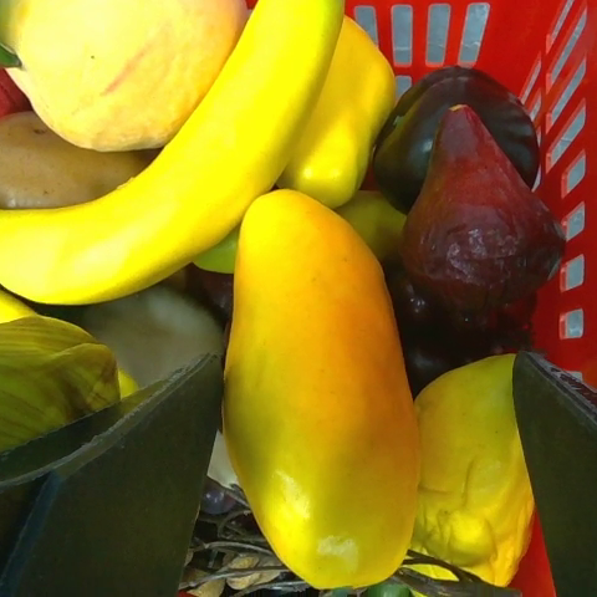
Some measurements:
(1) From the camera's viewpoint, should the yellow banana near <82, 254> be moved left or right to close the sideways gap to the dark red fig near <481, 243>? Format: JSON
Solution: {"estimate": "right"}
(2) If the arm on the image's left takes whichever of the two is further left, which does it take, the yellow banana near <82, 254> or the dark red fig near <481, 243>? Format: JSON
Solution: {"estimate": "the yellow banana"}
